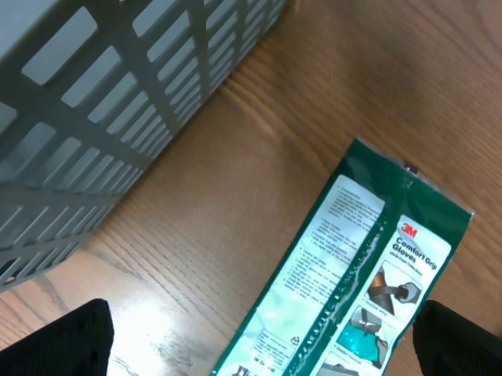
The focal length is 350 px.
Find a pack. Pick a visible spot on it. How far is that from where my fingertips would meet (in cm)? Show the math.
Where the fingertips would meet: at (257, 320), depth ≈ 9.5 cm
Pack: at (329, 319), depth ≈ 31.9 cm
Ahead = object depth − fingertip depth = 31.9 − 9.5 = 22.4 cm
Right of the fingertips ≈ 6.2 cm
Down from the fingertips ≈ 7.8 cm
Distance = √(ahead² + right² + down²) = √(22.4² + 6.2² + 7.8²) = 24.5 cm
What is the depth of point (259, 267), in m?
0.33
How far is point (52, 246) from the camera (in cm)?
23.1
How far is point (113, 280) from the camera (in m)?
0.33
